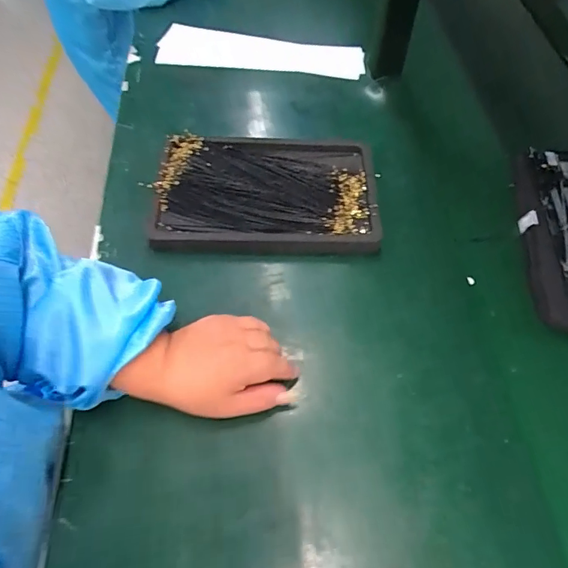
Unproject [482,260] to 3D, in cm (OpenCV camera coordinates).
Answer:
(22.3, -2.6, 45.3)

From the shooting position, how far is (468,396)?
1.226 feet

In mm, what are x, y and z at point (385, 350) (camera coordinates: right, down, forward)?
(97, 64, 394)

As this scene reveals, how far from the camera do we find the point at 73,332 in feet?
1.037

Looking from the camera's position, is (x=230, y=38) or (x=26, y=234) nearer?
(x=26, y=234)

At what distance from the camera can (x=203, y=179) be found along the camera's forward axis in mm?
479

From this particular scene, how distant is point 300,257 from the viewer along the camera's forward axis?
1.483ft

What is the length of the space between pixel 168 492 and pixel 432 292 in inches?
11.98

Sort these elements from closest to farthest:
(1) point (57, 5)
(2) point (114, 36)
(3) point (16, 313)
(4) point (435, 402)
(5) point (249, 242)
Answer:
(3) point (16, 313) → (4) point (435, 402) → (5) point (249, 242) → (2) point (114, 36) → (1) point (57, 5)

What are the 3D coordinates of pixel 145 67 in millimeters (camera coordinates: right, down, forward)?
(-198, -311, 611)

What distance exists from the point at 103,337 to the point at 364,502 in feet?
0.785

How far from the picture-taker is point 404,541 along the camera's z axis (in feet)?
1.038

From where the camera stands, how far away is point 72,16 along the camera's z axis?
34.20 inches

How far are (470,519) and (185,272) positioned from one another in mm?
358

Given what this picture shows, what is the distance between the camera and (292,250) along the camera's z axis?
1.464ft

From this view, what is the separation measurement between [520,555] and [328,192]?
0.372 meters

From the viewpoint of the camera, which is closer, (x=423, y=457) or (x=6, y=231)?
(x=6, y=231)

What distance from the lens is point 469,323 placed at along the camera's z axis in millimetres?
411

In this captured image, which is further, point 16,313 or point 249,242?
point 249,242

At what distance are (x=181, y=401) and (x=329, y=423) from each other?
0.126 m

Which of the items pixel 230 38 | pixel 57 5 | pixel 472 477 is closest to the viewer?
pixel 472 477

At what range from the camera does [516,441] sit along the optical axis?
0.354m

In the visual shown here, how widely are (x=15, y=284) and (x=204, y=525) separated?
226mm
